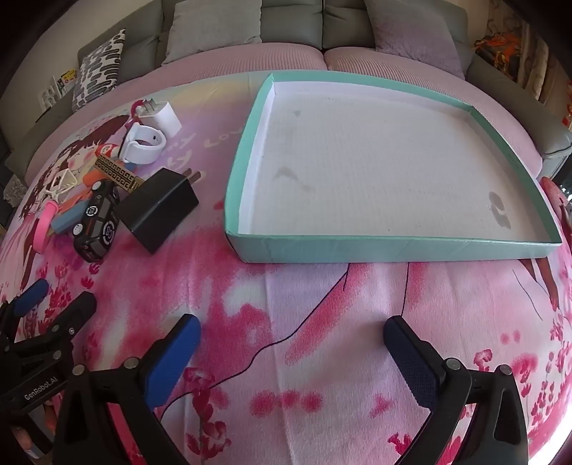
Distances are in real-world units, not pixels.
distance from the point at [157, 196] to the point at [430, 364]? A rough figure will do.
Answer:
6 inches.
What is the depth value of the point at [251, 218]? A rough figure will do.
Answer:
5 inches.
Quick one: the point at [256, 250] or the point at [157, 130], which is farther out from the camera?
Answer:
The point at [157, 130].
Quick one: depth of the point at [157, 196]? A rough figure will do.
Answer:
5 inches.
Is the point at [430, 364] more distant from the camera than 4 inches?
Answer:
No.
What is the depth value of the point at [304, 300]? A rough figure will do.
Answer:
4 inches.
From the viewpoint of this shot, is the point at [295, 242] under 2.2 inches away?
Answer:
No.
